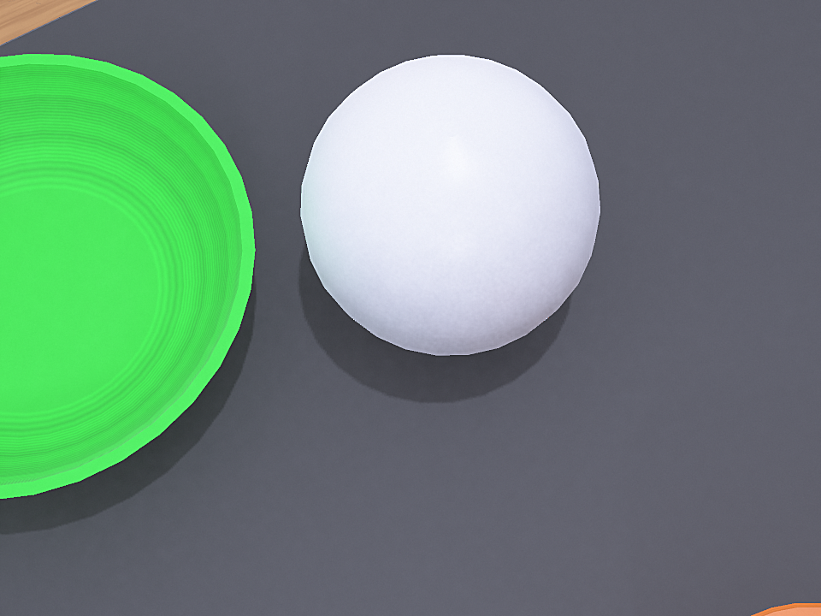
[request] dist the spot at (x=775, y=565) to the ball at (x=450, y=204) in m? Tell me briefly.
[reply] My estimate is 0.115 metres.
[request] i need the depth for the spot at (x=775, y=565)
(in m) Tell me briefly.
[reply] Estimated at 0.295 metres.
[request] Tell me the distance from the camera to the spot at (x=474, y=16). (in m) Tell me briefly.
[reply] It's roughly 0.356 metres from the lens.
[request] How far away does the ball at (x=450, y=204) sit from the point where this was shot in m? Tell me briefly.
[reply] Depth: 0.261 metres.
